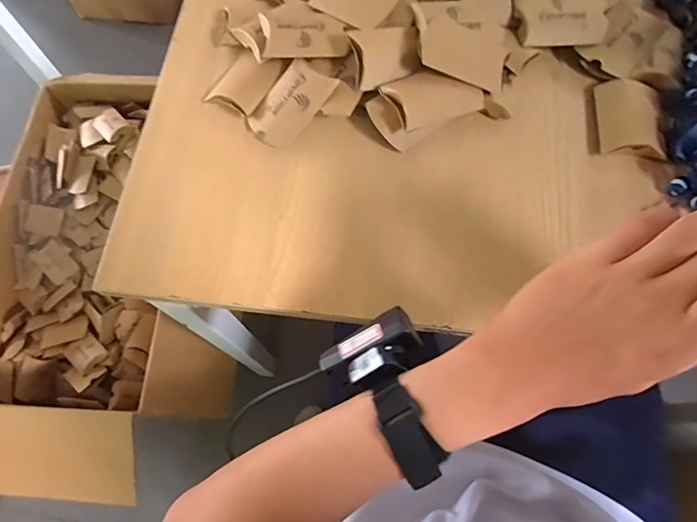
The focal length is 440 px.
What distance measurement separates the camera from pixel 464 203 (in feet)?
1.34

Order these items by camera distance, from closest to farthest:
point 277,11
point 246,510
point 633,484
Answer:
point 246,510, point 277,11, point 633,484

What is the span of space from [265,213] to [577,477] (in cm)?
47.1

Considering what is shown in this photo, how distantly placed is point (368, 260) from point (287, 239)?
7.6 cm

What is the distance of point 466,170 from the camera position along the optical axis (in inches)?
16.33

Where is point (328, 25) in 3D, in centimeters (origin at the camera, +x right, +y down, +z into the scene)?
(-2.0, -23.6, 44.3)

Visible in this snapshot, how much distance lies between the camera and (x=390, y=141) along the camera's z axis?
0.42m

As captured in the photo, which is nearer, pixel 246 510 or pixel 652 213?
pixel 652 213

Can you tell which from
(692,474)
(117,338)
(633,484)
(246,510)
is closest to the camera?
(246,510)

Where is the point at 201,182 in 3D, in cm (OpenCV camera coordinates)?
(-14.1, -7.6, 42.0)

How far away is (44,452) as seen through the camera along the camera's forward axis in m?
0.75

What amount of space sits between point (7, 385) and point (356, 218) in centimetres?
83.3

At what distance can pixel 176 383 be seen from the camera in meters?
0.77

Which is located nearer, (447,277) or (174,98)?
(447,277)

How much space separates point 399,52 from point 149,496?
3.381 ft

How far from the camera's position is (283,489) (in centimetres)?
27.2

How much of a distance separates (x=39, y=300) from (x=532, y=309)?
3.089ft

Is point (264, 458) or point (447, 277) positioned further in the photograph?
point (447, 277)

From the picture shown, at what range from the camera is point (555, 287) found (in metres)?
0.27

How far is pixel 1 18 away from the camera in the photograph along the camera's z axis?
2.680ft

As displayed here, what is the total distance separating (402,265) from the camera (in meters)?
0.39

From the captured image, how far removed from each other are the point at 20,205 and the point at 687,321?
108.4 centimetres

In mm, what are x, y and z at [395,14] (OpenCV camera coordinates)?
(47, -246, 444)
